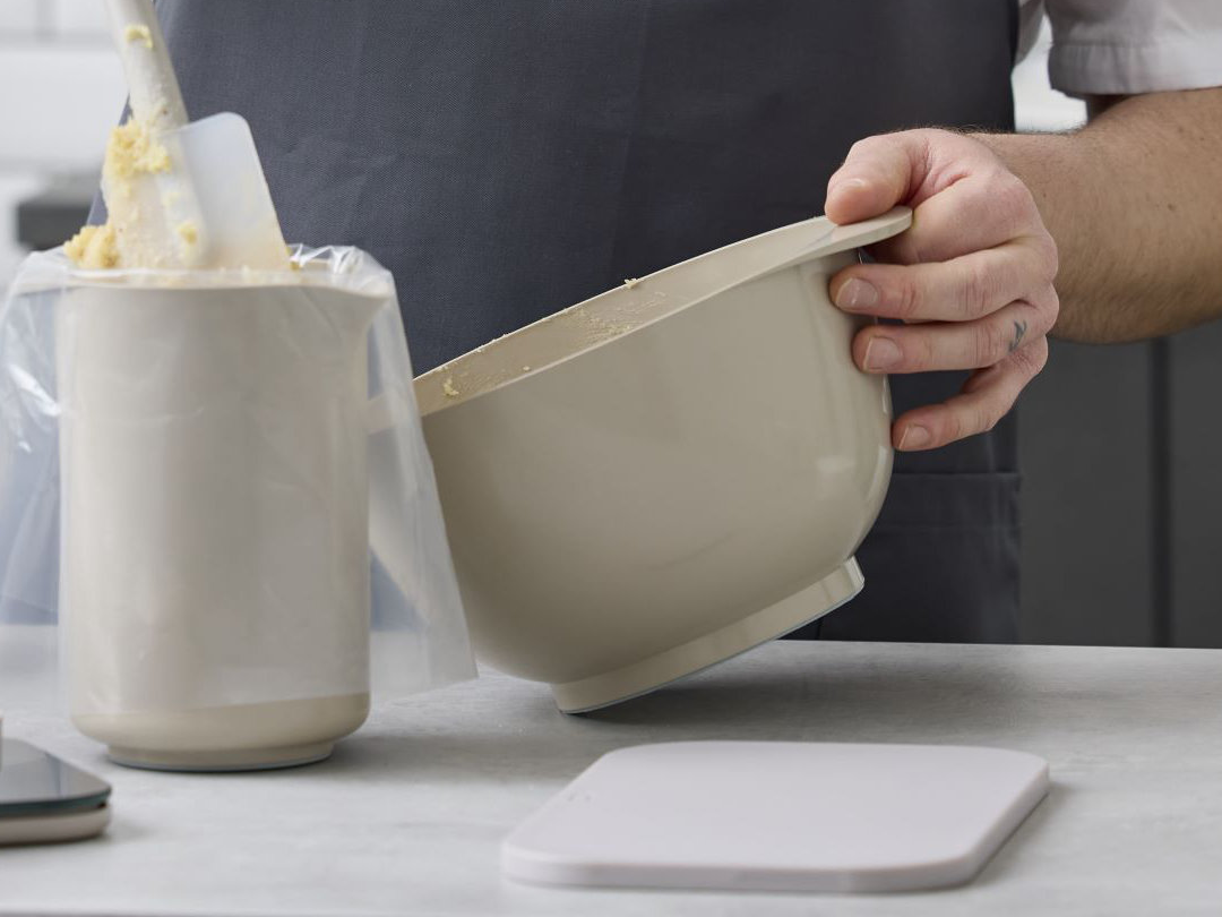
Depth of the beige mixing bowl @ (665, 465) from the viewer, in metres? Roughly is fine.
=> about 1.29 m
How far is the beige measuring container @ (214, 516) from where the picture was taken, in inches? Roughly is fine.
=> about 48 in
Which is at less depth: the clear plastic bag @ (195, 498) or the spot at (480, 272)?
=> the clear plastic bag @ (195, 498)
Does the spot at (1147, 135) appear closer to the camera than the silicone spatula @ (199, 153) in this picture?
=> no
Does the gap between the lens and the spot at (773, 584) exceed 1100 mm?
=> yes
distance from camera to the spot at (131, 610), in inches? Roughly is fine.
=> about 48 in
